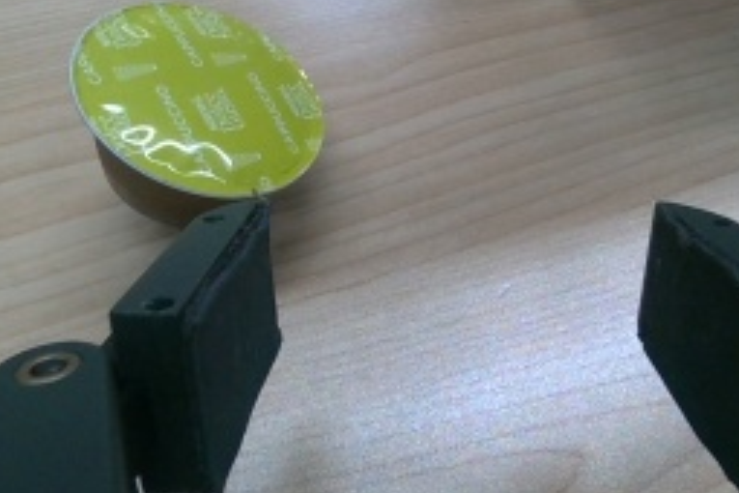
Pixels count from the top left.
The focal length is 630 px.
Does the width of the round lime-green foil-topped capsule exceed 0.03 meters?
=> yes
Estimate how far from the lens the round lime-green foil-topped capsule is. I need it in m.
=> approx. 0.13 meters
